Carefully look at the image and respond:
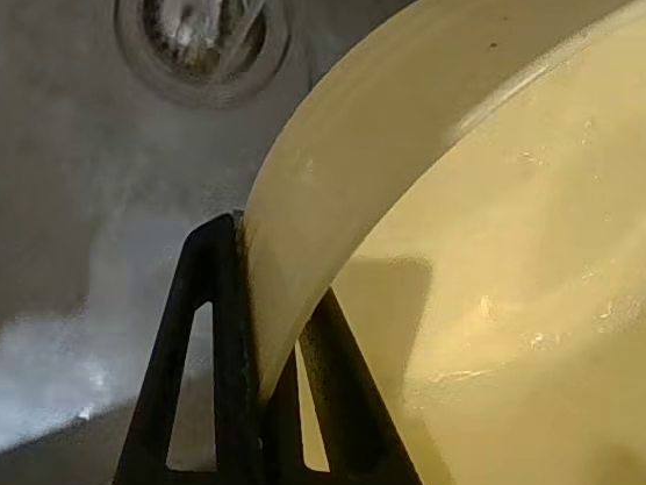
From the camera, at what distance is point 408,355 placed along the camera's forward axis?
176 mm

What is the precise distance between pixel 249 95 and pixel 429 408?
1.224ft

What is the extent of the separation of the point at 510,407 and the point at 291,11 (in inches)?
16.27

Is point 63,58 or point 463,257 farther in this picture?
point 63,58

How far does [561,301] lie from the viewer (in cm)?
18.2

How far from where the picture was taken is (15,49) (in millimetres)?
467

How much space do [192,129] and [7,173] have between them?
124mm

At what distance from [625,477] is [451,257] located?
0.06 m

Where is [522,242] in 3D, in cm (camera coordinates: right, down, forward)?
(4.2, 0.0, 17.7)

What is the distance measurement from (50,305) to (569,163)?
0.36 meters

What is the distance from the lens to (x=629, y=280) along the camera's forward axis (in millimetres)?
179

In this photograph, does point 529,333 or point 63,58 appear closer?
point 529,333

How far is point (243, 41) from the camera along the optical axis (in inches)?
20.51

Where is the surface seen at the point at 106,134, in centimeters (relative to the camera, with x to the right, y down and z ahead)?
(-14.0, -7.0, 47.9)

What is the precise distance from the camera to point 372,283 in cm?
16.8

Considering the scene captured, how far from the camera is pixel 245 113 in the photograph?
51.5cm

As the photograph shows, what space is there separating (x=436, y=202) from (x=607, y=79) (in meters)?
0.04

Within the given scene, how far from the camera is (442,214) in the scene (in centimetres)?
16.9

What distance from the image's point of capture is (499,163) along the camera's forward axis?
0.547 ft

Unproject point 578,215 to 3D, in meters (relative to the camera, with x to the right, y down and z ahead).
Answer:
(0.053, -0.005, 0.176)
